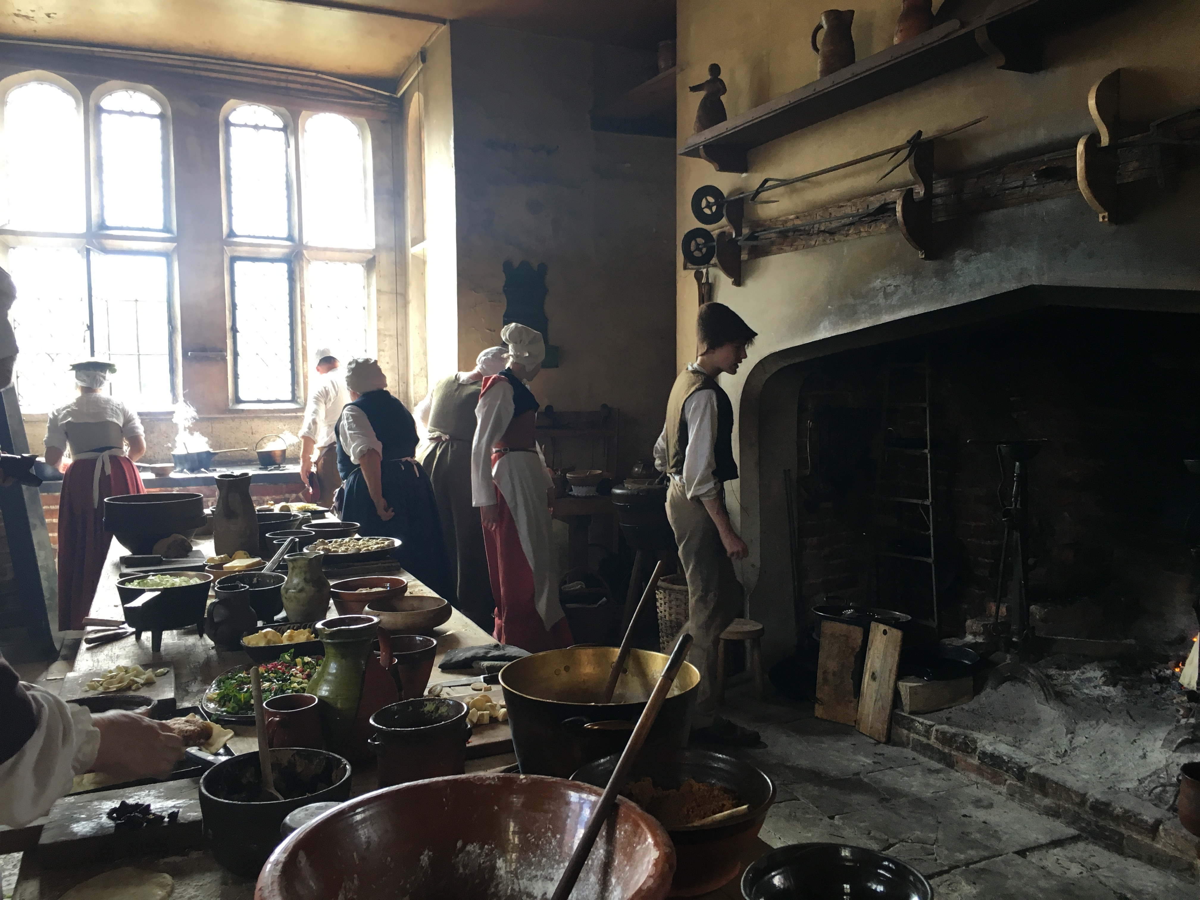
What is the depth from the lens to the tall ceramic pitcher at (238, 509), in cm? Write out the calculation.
Opposite edges: (230, 473), (232, 555)
Physical size parallel to the image plane ~ 30.1 cm
Size in pixels = sqrt((232 - 230)**2 + (555 - 473)**2) = 82 px
Focal length ~ 880 px
Distance = focal length * physical size / size in pixels = 880 * 30.1 / 82 = 323.0 cm
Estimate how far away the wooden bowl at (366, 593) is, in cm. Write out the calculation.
Opposite edges: (331, 596), (406, 589)
Physical size parallel to the image plane ~ 21.3 cm
Size in pixels = sqrt((406 - 331)**2 + (596 - 589)**2) = 75 px
Distance = focal length * physical size / size in pixels = 880 * 21.3 / 75 = 249.9 cm
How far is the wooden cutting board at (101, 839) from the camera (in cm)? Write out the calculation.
Opposite edges: (41, 835), (201, 814)
Physical size parallel to the image plane ~ 22.7 cm
Size in pixels = sqrt((201 - 41)**2 + (835 - 814)**2) = 161 px
Distance = focal length * physical size / size in pixels = 880 * 22.7 / 161 = 124.1 cm
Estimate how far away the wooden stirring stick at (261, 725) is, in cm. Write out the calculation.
Opposite edges: (249, 671), (274, 800)
Physical size parallel to the image plane ~ 18.0 cm
Size in pixels = sqrt((274 - 249)**2 + (800 - 671)**2) = 131 px
Distance = focal length * physical size / size in pixels = 880 * 18.0 / 131 = 120.9 cm
